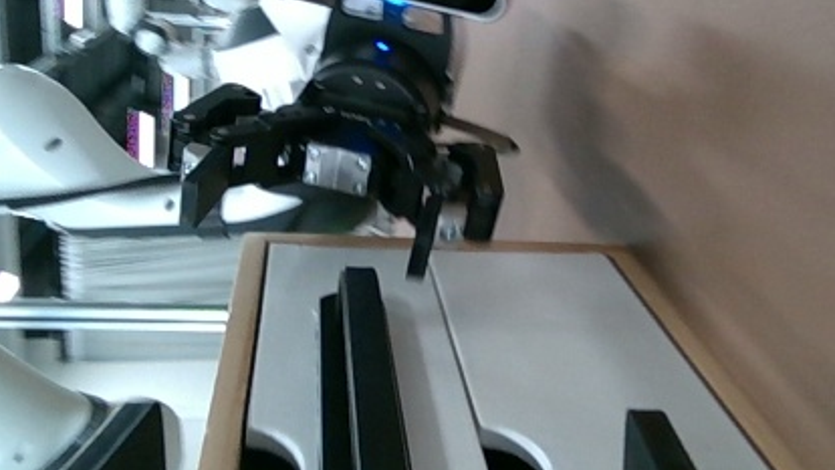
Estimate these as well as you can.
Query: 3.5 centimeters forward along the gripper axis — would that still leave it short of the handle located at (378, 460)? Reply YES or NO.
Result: YES
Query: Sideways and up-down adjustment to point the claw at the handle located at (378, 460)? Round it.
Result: left by 1 centimeter / down by 3 centimeters
